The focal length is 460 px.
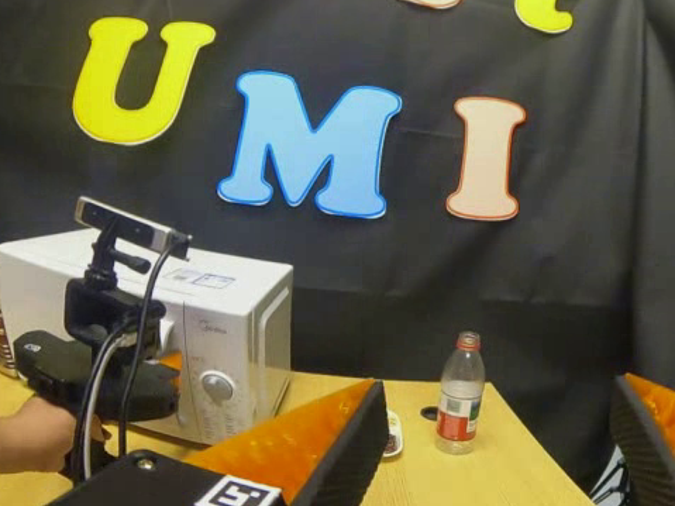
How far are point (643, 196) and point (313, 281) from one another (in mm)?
726

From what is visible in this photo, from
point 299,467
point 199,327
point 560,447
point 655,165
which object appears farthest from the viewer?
point 560,447

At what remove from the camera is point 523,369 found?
37.48 inches

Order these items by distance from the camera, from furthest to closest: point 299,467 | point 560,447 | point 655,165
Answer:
point 560,447, point 655,165, point 299,467

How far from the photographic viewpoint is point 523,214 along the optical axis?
930 mm

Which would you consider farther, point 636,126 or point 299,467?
point 636,126

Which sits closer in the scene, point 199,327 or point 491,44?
point 199,327

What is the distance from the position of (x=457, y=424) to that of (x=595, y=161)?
0.712 meters

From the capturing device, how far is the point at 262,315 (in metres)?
0.587

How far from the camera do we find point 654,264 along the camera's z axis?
2.411 feet

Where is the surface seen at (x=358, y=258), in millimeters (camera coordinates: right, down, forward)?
(44, 13, 946)

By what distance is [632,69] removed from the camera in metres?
0.804

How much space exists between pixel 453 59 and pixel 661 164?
0.538 m

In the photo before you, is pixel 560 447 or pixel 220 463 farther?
pixel 560 447

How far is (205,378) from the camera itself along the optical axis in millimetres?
526

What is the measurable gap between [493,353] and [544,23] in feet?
3.000

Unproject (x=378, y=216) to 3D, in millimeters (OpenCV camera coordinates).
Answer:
(85, -86, 937)

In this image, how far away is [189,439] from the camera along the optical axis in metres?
0.571

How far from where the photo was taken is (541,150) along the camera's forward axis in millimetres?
915

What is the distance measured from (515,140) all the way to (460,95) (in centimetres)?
17.2

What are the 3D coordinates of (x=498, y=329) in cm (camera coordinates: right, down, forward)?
(34.7, 20.0, 95.1)

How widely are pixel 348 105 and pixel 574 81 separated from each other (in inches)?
21.23

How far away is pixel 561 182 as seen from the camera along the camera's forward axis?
0.912m
